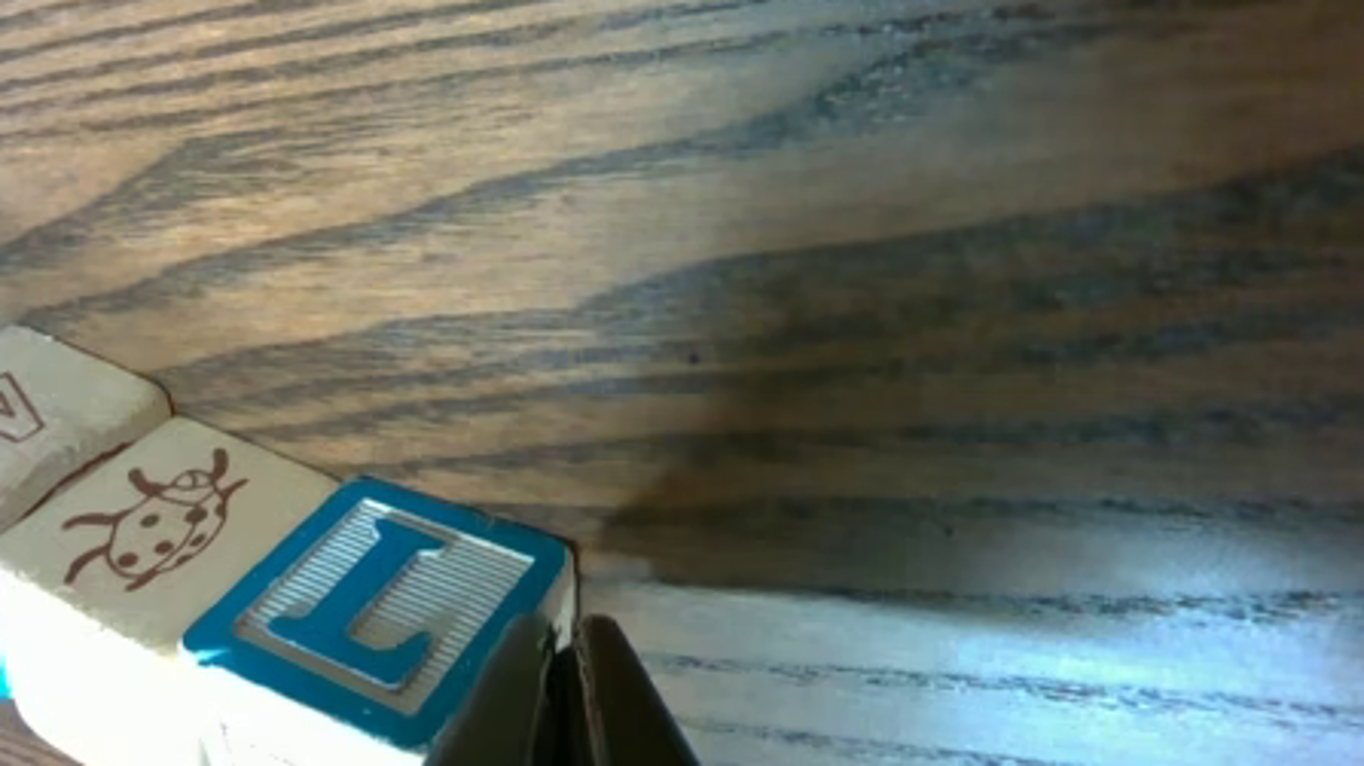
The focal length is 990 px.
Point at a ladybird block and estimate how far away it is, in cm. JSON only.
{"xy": [123, 556], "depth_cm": 10.7}
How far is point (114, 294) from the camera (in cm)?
12.6
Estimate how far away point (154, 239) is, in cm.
11.7
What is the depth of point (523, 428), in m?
0.103
